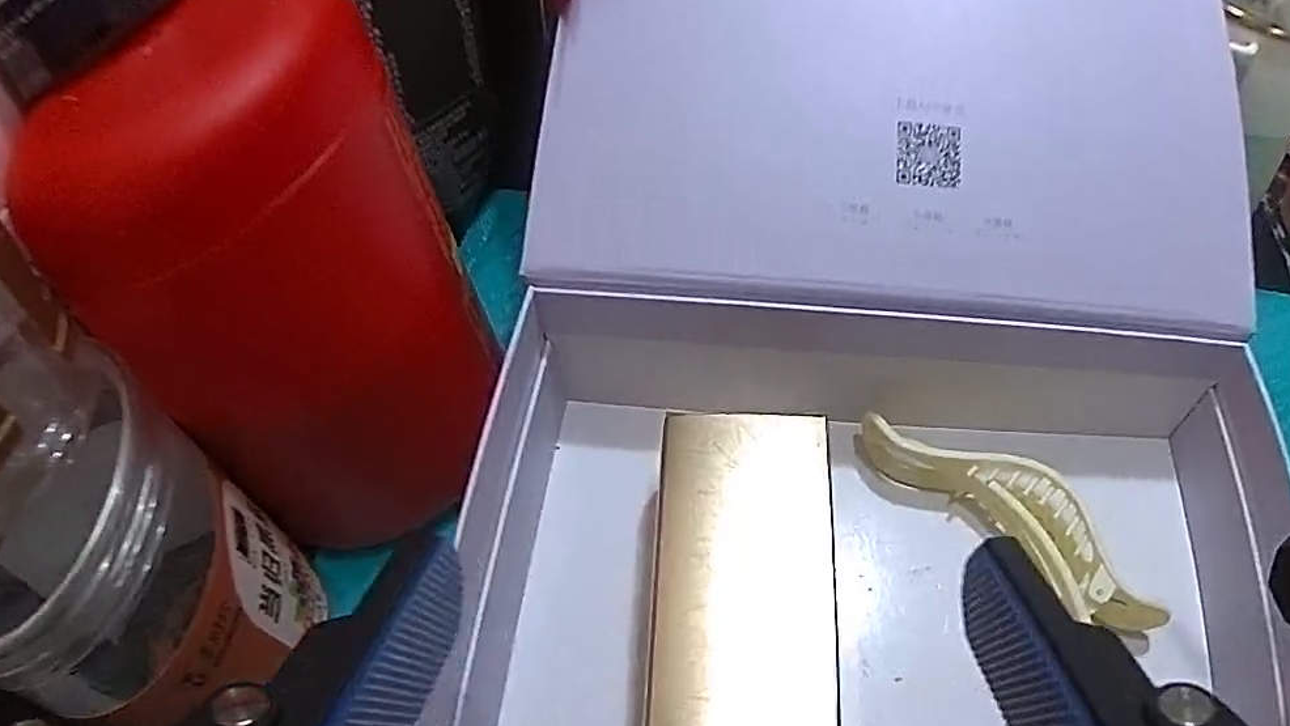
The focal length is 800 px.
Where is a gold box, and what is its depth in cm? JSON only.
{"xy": [741, 697], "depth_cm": 16.7}
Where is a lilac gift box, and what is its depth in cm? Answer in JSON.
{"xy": [892, 130], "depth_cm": 21.9}
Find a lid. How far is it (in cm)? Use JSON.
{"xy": [892, 35], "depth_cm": 22.3}
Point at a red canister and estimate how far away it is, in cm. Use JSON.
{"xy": [224, 195], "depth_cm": 13.6}
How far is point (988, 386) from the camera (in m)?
0.233
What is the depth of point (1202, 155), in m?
0.213
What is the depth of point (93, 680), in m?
0.122
